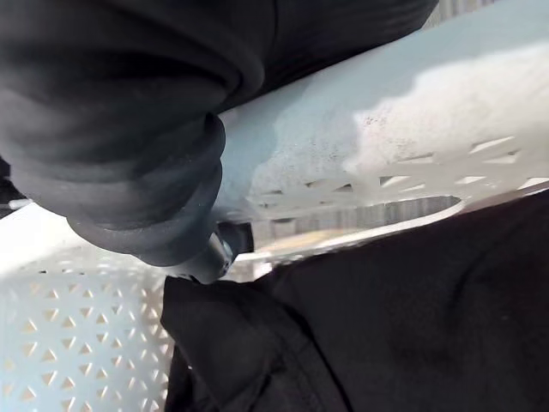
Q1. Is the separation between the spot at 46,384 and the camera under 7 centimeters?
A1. No.

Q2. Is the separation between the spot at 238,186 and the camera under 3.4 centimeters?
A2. No.

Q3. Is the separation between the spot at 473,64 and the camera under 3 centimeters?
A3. No.

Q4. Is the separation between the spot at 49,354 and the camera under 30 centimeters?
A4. Yes.

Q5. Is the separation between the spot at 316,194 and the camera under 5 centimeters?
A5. No.

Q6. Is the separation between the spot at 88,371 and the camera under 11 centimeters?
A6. No.

